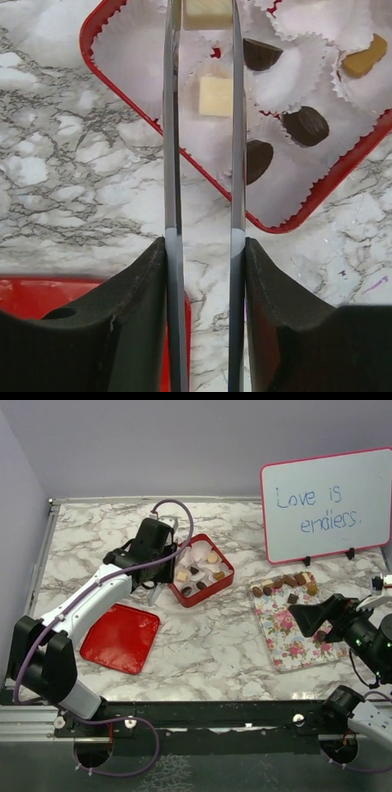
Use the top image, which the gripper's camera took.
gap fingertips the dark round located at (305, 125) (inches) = 6
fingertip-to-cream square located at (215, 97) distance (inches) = 6
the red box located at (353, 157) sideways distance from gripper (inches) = 4 to the right
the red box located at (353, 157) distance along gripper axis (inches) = 4
